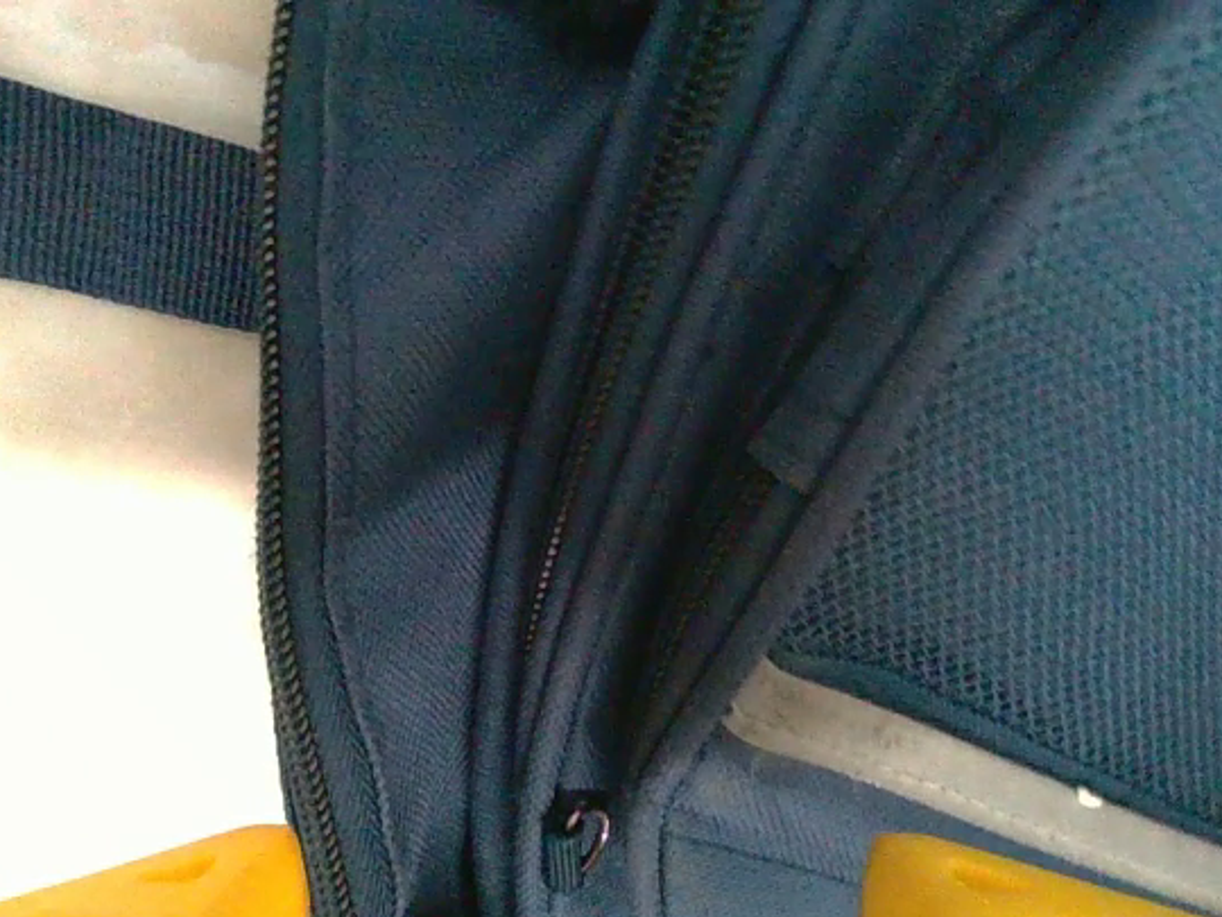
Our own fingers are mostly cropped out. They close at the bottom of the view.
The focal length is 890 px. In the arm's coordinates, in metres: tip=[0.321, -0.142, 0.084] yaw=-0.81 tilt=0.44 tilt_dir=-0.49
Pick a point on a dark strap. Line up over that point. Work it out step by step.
Dark strap: pixel (59, 193)
Where the gripper would land: (534, 803)
Offset right in the image ≈ -0.044 m
Offset up in the image ≈ 0.070 m
Image right, in the arm's axes = (cos(yaw), sin(yaw)) = (cos(-0.81), sin(-0.81)) = (0.689, -0.724)
Image up, in the arm's axes = (-sin(yaw), cos(yaw)) = (0.724, 0.689)
Move = offset right × image right + offset up × image up = -0.044 × (0.689, -0.724) + 0.070 × (0.724, 0.689) = (0.020, 0.080) m
Goal = tip + move = (0.321, -0.142) + (0.020, 0.080) = (0.341, -0.062) m
Distance to move = √(0.020² + 0.080²) = 0.082 m
Lined up before moving (within 0.02 m)? 0.082 ≥ 0.02, so no
